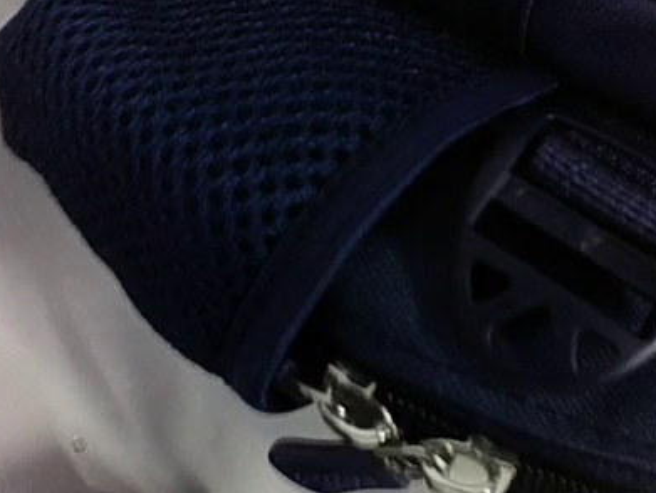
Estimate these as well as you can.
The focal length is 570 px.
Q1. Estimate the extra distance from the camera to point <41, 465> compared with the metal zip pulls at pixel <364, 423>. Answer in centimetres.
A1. 5.6cm

